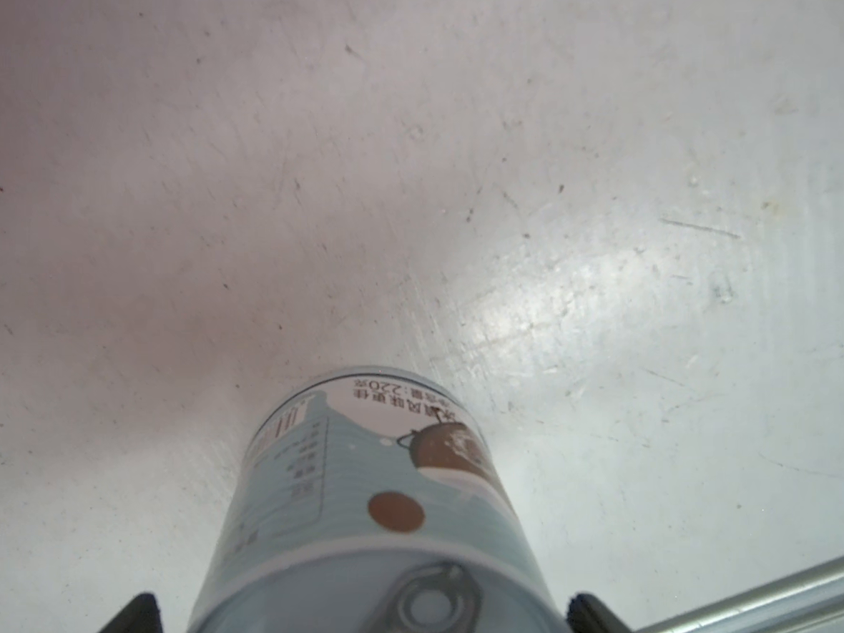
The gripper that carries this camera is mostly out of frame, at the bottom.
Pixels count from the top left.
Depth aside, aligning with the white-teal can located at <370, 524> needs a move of 0.2 centimetres to the right and 2.6 centimetres up.
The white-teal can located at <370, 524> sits 8.2 centimetres from the camera.
